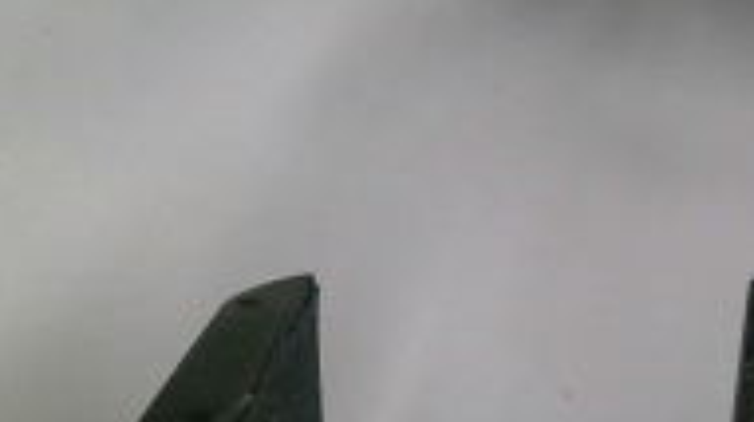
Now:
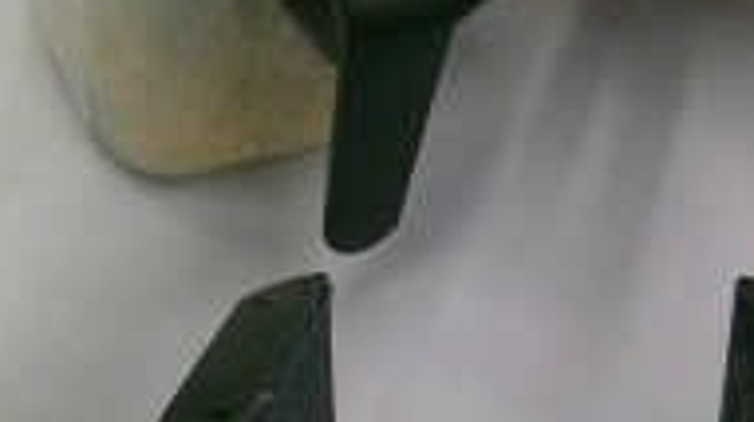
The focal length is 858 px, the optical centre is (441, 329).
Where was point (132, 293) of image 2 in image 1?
[205, 262]
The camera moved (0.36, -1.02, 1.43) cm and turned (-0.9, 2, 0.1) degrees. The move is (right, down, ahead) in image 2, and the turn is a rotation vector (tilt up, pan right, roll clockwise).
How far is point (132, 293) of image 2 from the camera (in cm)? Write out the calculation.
Match in image 1: (205, 262)
Lens distortion: small
Corrected for the turn = (205, 262) rotated by (0.9, -2, -0.1) degrees = (172, 248)
Parallax in y = 248 - 293 = -45 px
Pixels from centre = 248 - 329 = -81 px
Depth = (focal length * move down - pixels from centre * move ahead) / parallax = (858 * (-1.02) - (-81) * 1.43) / (-45) = (-875.16 - (-115.83)) / (-45) = -759.33 / (-45) = 16.9 cm
